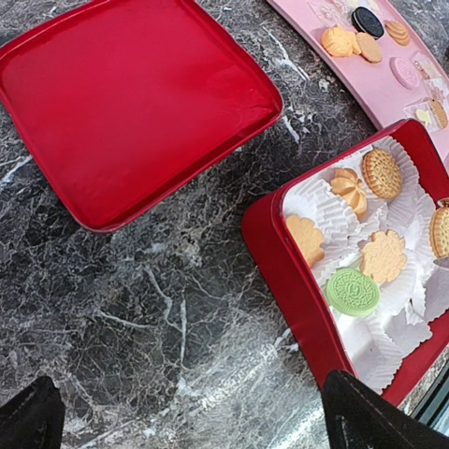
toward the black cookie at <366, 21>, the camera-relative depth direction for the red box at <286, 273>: farther
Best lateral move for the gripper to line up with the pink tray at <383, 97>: right.
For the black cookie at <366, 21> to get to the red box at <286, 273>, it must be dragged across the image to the left.
